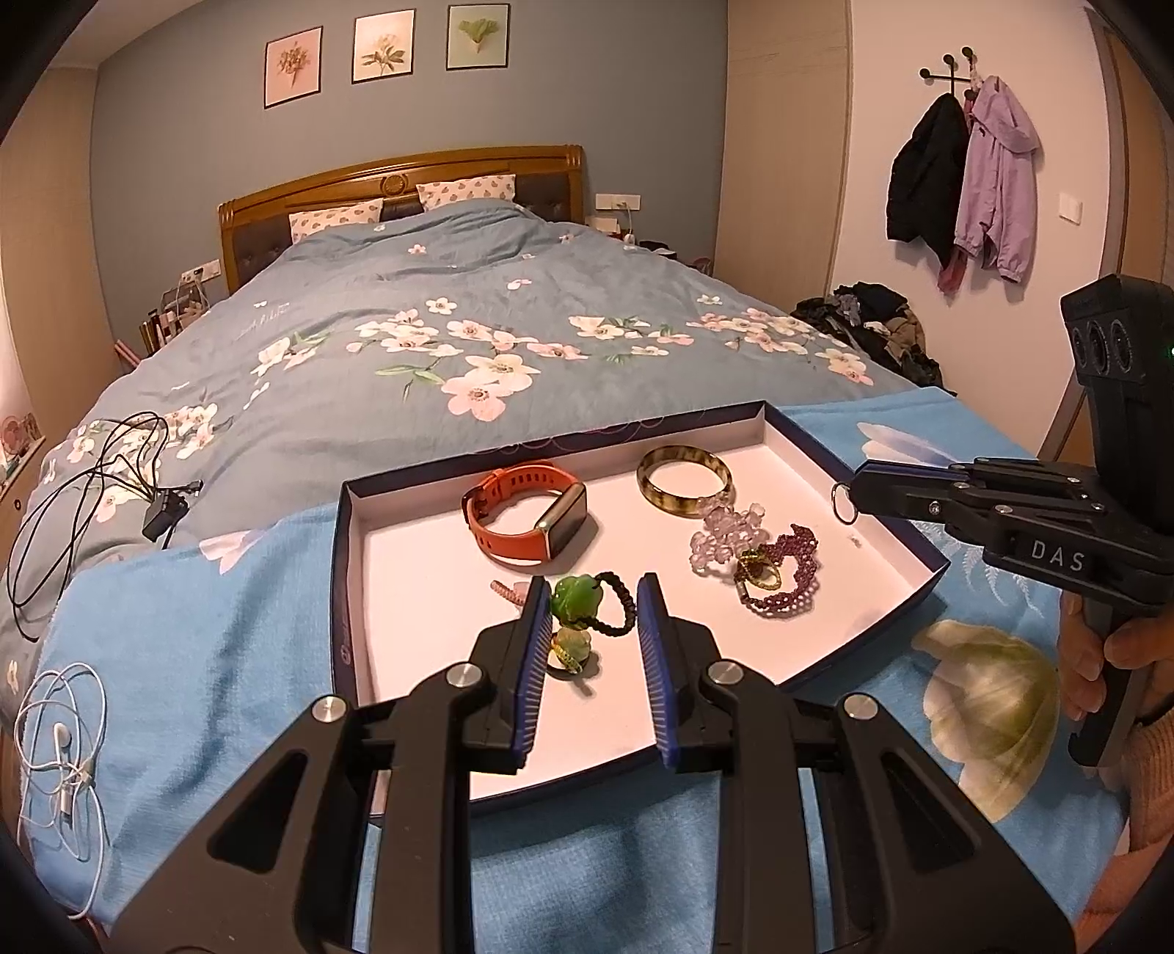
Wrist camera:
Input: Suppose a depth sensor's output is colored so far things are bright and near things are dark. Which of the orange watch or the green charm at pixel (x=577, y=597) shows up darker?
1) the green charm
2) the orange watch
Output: 1
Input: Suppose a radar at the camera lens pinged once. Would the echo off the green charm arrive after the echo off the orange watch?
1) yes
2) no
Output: 2
